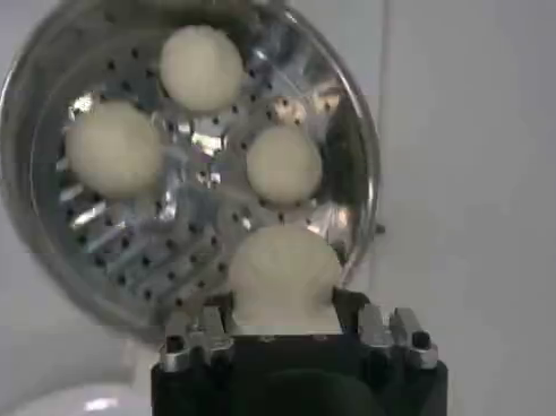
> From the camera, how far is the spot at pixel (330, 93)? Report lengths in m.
I'd say 0.354 metres.
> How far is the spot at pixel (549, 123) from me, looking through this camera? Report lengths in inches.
Roughly 30.7 inches.
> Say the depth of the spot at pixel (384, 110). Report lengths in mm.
About 636 millimetres from the camera.
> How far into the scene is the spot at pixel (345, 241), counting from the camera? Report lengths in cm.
I'd say 33.2 centimetres.
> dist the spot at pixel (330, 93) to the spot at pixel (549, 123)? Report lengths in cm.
The distance is about 67.2 centimetres.
